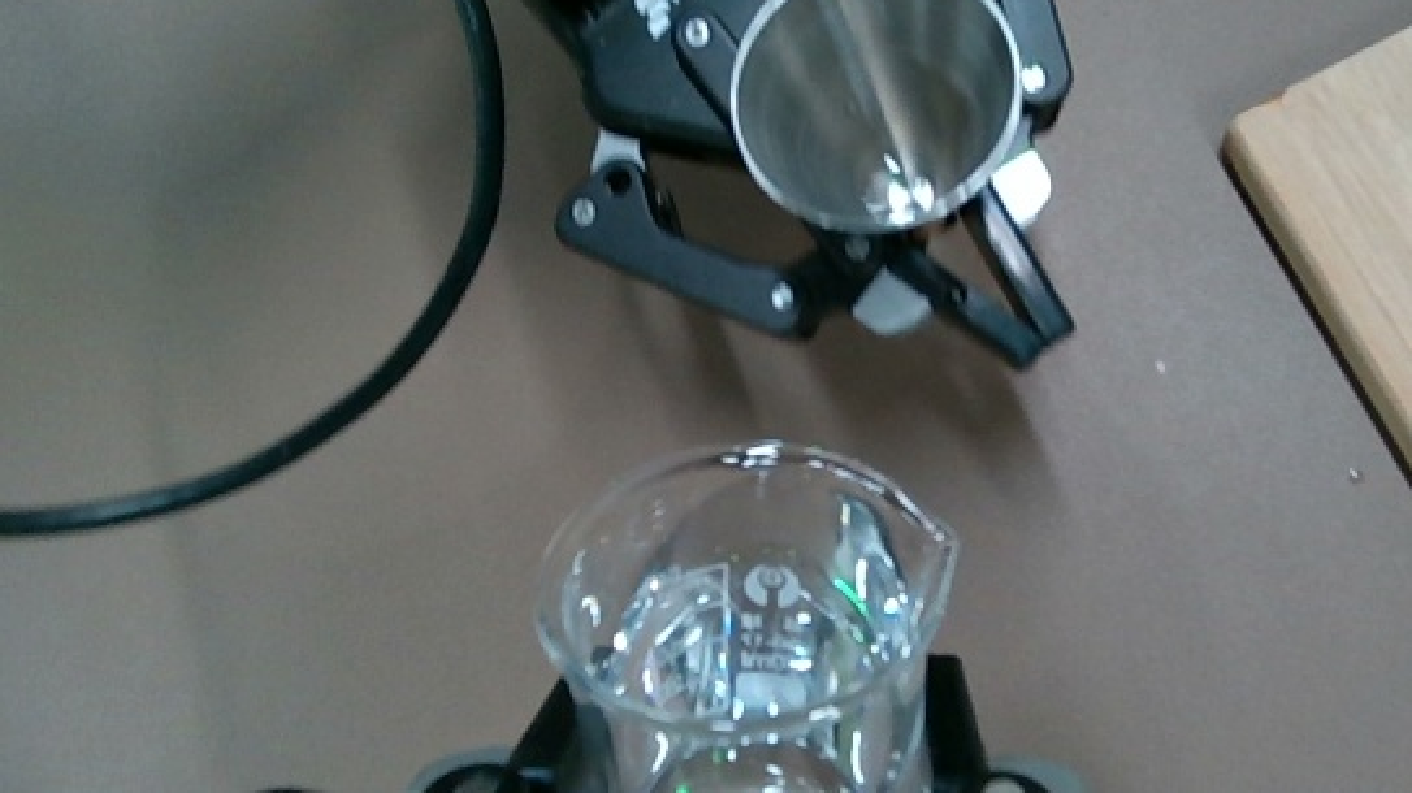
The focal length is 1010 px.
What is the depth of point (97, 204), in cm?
38.3
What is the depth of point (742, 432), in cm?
30.9
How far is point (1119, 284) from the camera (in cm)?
29.2
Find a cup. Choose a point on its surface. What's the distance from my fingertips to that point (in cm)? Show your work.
Where the fingertips would meet: pixel (772, 708), depth ≈ 16.4 cm
Cup: pixel (742, 604), depth ≈ 13.2 cm
Forward = object depth - fingertip depth = 13.2 - 16.4 = -3.2 cm
Right of the fingertips ≈ -0.2 cm
Down from the fingertips ≈ -2.5 cm
Distance = √(forward² + right² + down²) = √((-3.2)² + (-0.2)² + (-2.5)²) = 4.1 cm
